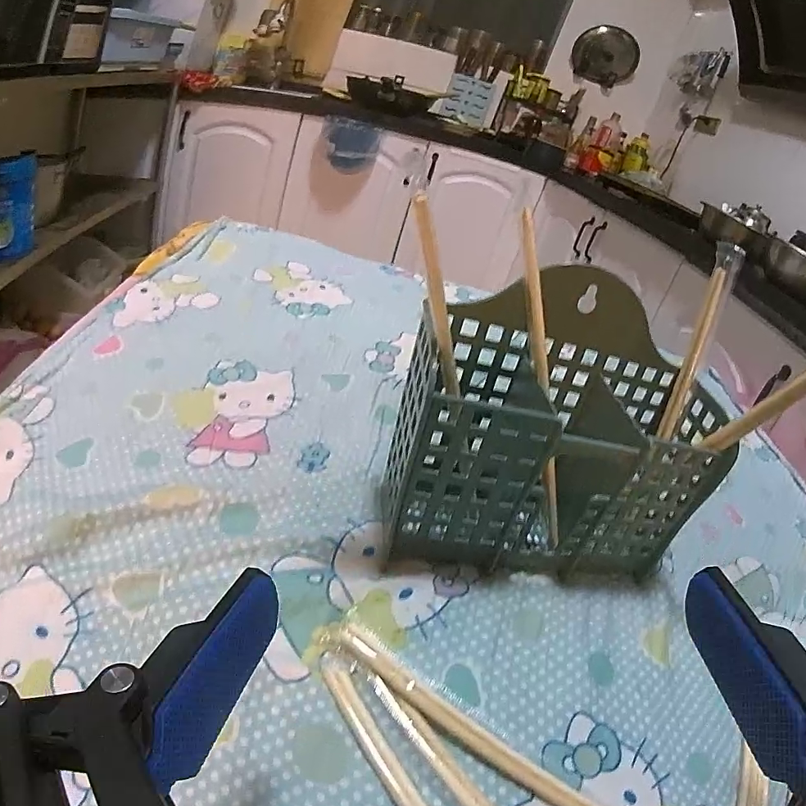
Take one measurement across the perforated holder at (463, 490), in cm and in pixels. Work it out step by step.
Actual size ≈ 17.5 cm
Opposite edges: (551, 573), (574, 265)
Apparent size = √((574 - 551)² + (573 - 265)²) = 309 px
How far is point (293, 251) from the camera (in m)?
0.56
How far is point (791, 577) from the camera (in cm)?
35.6
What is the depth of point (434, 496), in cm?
24.0
